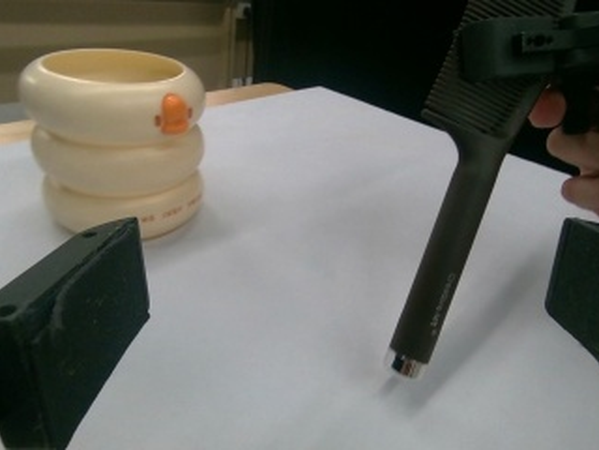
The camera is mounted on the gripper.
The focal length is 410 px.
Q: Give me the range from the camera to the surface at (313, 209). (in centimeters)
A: I'd estimate 32.4 cm.
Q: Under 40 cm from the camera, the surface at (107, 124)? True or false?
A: True.
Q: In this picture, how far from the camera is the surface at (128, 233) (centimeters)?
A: About 8.4 cm from the camera.
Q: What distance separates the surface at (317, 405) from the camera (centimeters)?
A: I'd estimate 18.2 cm.
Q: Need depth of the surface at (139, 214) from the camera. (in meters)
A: 0.243 m from the camera.
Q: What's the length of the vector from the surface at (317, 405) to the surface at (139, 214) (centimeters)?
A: Roughly 14.9 cm.
